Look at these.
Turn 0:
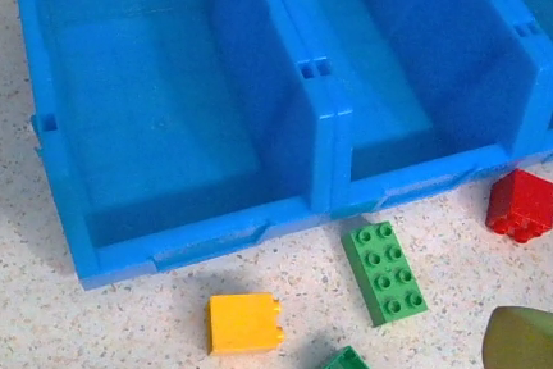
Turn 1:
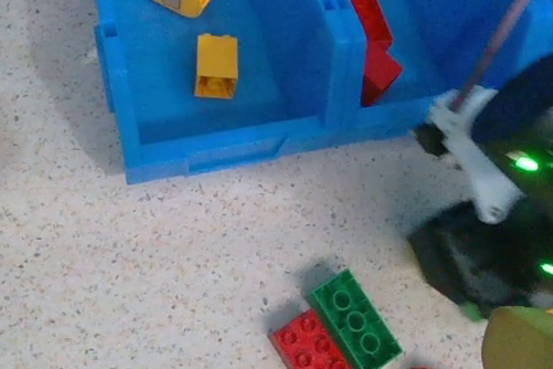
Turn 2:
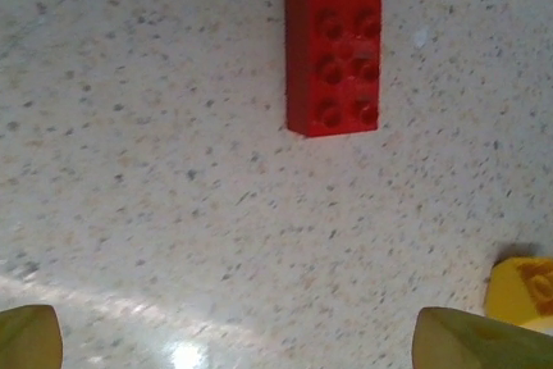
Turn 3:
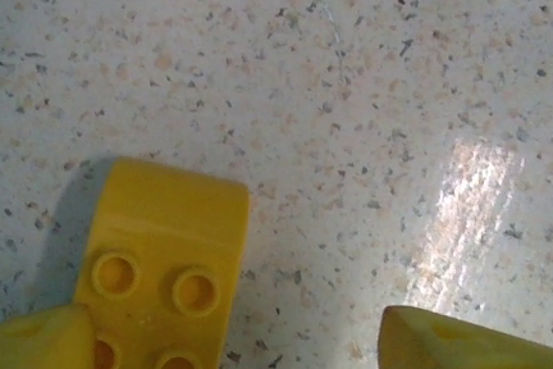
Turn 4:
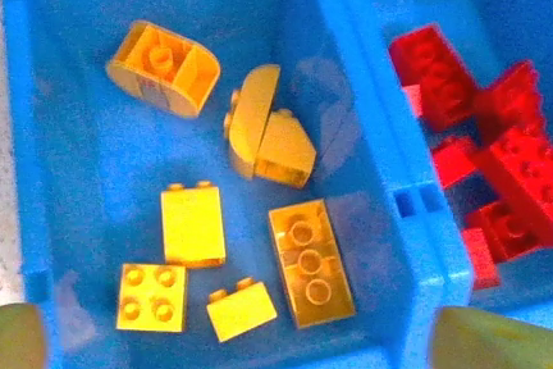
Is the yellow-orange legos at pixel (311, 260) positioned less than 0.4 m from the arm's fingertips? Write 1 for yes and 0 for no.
1

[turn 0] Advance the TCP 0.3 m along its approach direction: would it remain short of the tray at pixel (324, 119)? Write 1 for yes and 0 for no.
0

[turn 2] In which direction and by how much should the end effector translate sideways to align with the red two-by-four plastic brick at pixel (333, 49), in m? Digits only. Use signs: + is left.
-0.035

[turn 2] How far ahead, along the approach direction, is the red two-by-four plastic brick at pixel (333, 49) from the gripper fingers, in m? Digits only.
0.113

